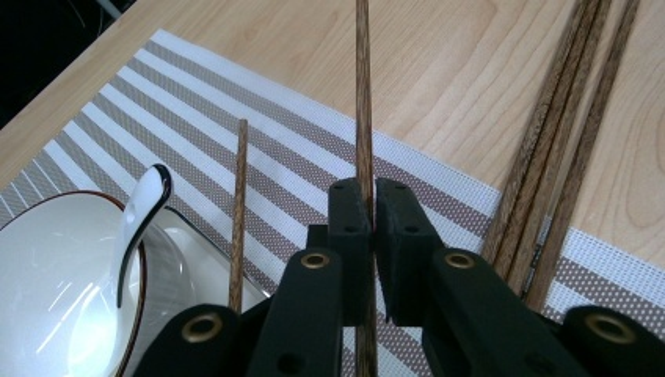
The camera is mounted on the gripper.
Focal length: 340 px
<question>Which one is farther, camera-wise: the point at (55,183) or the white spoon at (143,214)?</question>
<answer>The point at (55,183), by depth.</answer>
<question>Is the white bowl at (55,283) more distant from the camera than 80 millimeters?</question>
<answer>Yes</answer>
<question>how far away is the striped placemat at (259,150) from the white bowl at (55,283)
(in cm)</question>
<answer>Around 13.0 centimeters, point to point.</answer>
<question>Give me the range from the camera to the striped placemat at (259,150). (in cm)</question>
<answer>22.5 centimeters, roughly.</answer>
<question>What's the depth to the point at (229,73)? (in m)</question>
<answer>Depth: 0.266 meters.</answer>
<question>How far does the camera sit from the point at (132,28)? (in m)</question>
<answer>Depth: 0.337 meters.</answer>
